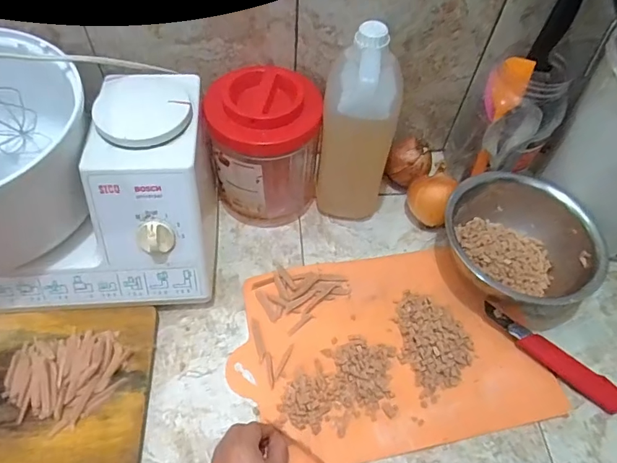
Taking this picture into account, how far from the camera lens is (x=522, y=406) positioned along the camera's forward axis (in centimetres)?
51.3

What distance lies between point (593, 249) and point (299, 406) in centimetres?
41.6

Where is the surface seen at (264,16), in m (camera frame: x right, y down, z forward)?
(-0.052, -0.257, 0.524)

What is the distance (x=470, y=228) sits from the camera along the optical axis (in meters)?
0.619

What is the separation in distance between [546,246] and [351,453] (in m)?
0.392

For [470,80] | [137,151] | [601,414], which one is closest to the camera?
[137,151]

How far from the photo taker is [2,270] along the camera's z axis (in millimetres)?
479

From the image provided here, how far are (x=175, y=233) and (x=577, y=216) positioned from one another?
0.501 metres

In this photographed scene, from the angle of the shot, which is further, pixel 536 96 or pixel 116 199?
pixel 536 96

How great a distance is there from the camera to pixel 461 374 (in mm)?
518

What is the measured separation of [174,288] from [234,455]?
0.666 ft

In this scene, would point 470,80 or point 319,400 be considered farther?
point 470,80

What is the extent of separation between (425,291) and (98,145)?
426 millimetres

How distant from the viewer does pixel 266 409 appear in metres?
0.487

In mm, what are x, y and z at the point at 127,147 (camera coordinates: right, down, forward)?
(-185, -86, 449)

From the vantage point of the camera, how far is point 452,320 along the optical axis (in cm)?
54.8

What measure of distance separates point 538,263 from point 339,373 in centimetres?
31.1

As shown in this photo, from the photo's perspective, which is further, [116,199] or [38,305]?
[38,305]

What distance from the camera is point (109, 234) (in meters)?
0.477

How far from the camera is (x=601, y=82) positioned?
51.1 centimetres

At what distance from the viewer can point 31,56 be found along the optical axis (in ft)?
1.651

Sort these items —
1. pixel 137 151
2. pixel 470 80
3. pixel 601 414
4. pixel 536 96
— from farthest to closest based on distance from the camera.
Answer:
pixel 470 80
pixel 536 96
pixel 601 414
pixel 137 151

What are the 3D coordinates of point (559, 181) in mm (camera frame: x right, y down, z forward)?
(350, -70, 611)
